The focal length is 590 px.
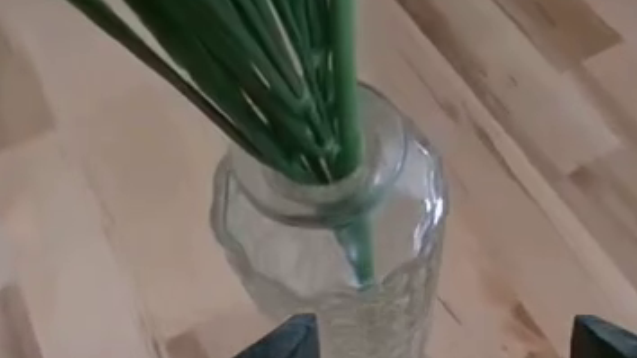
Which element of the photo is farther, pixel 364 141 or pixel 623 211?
pixel 623 211

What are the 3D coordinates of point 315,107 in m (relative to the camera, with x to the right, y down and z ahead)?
(0.000, -0.012, 0.103)

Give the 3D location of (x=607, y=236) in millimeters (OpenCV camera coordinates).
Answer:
(125, 24, 235)

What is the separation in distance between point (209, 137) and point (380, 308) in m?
0.175

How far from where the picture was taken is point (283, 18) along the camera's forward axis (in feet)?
0.308

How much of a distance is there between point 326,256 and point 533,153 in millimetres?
175

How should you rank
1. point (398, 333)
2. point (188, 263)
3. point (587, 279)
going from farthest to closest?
point (188, 263), point (587, 279), point (398, 333)

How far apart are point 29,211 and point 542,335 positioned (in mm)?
228

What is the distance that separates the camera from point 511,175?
0.839 ft

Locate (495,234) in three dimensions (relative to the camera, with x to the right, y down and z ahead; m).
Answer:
(0.077, 0.024, 0.241)

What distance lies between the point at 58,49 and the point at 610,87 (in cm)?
28.2

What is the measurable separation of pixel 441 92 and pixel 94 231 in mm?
172

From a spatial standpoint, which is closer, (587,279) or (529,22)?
(587,279)

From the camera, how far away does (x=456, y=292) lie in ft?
0.756

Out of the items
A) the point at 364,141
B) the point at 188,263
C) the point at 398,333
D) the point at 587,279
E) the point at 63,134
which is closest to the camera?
the point at 364,141

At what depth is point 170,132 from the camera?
0.290 metres

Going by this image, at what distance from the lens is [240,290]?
0.796 ft

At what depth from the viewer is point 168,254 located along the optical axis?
25.6 cm

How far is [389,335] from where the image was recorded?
0.498 feet

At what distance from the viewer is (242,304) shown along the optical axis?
0.239m

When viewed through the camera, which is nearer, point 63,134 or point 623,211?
point 623,211

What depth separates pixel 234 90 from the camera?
0.321 feet

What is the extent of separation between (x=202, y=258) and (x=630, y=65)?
8.97 inches
